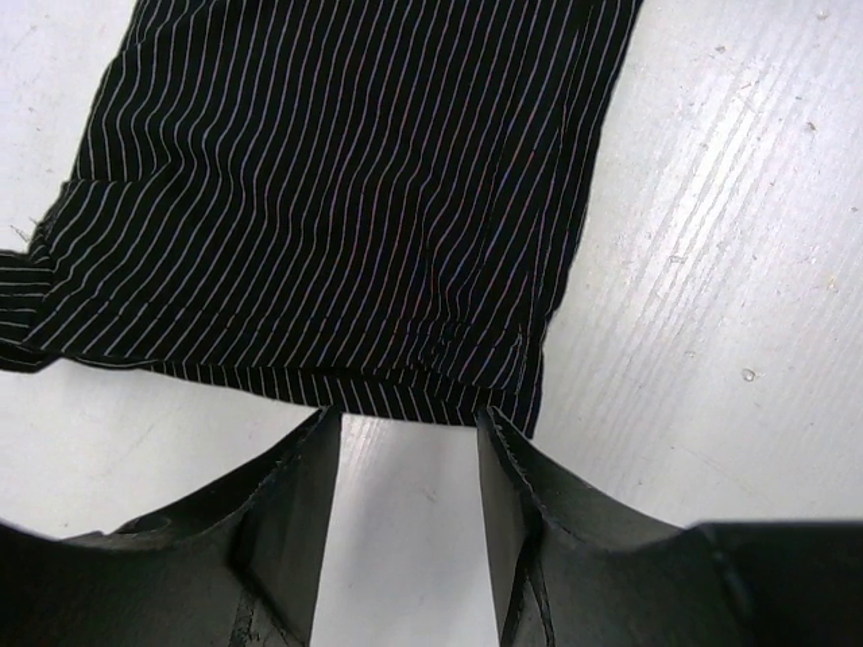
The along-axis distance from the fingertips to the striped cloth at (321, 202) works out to 0.076 meters.
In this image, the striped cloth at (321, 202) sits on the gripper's left.
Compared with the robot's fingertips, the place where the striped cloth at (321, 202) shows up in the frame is higher.
